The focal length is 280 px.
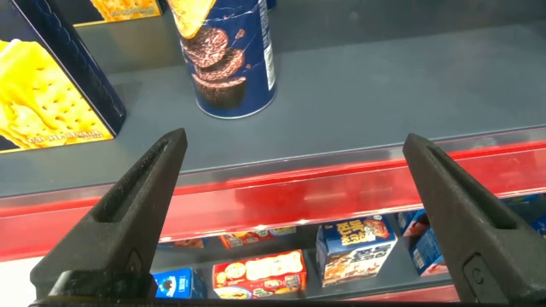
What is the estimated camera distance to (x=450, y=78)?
0.225 m

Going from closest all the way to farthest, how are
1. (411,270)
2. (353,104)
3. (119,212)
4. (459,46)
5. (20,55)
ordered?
(119,212) → (20,55) → (353,104) → (459,46) → (411,270)

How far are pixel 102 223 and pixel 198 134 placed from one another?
0.135 metres

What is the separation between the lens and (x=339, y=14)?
30.5 cm

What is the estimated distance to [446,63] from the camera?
0.238 meters

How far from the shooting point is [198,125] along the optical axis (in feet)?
0.702

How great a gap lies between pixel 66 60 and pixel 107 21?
21.9 centimetres

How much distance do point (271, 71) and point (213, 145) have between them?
2.75 inches

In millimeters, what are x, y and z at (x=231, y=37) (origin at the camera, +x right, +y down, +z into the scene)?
(-25, -72, 168)

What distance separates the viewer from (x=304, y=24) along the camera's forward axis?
29.9cm

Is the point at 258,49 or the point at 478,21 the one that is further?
the point at 478,21

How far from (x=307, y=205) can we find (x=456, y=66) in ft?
0.578

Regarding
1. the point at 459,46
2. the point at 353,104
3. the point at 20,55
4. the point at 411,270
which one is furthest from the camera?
the point at 411,270

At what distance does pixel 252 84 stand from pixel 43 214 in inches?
6.50

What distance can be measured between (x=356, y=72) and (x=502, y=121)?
110 millimetres

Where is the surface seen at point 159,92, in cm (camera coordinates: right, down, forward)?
(-10.0, -5.6, 24.5)

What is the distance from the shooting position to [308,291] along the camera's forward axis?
500 mm

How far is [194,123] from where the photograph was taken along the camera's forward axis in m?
0.216

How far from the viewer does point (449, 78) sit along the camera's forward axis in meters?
0.225

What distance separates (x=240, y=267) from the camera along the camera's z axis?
456mm

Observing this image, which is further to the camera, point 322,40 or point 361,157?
point 322,40

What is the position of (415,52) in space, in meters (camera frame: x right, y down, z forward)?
(0.128, -0.094, 0.251)

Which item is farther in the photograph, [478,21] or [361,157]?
[478,21]
